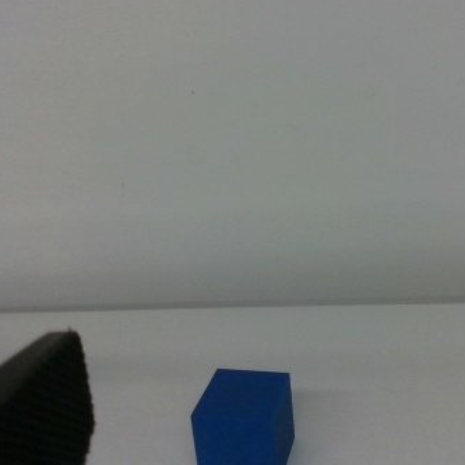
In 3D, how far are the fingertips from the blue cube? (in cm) 27 cm
